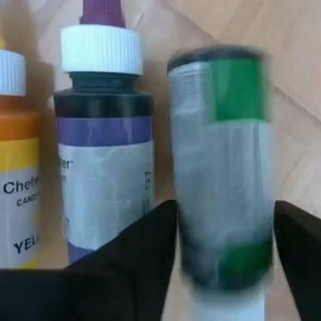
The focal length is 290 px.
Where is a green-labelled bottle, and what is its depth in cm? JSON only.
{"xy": [217, 160], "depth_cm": 8.6}
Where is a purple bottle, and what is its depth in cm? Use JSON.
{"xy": [102, 152], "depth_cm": 9.3}
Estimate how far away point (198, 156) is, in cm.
8.8
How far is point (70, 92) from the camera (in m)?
0.096
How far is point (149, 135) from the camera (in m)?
0.105
